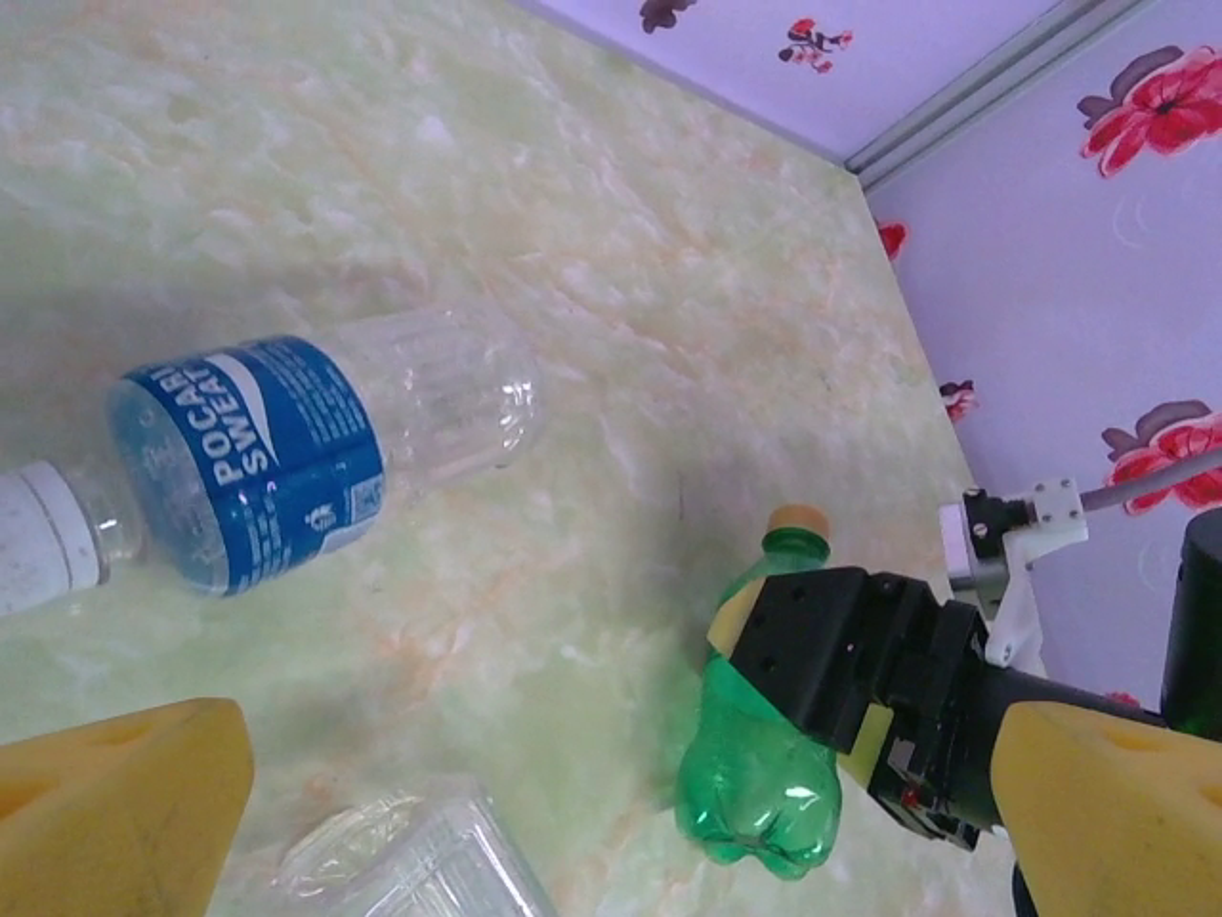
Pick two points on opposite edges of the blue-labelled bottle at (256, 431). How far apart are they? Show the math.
Physical size ≈ 6.1 cm
Edges: (237, 346), (287, 570)
Size in pixels = √((287 − 237)² + (570 − 346)²) = 230 px
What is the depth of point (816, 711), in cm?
25.2
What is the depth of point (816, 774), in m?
0.272
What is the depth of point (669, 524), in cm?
36.0
